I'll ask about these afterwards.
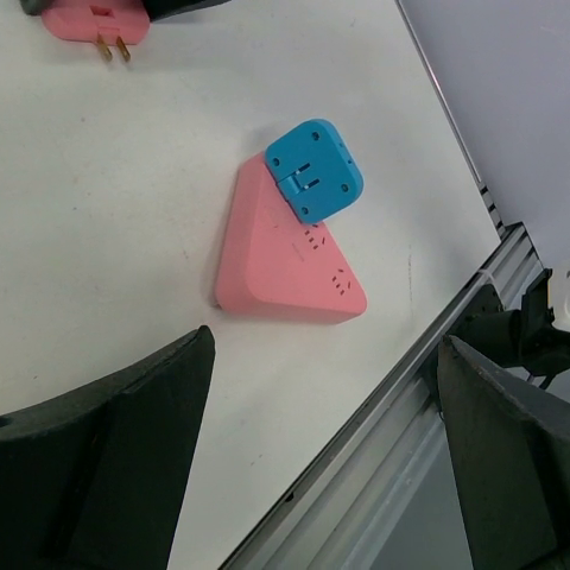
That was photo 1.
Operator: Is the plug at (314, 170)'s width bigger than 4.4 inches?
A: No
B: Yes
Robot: A: No
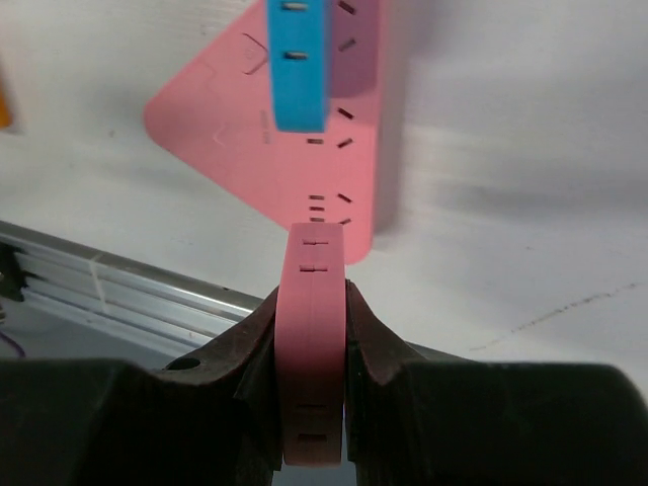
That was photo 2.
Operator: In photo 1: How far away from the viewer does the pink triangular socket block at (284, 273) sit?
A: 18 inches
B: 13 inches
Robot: B: 13 inches
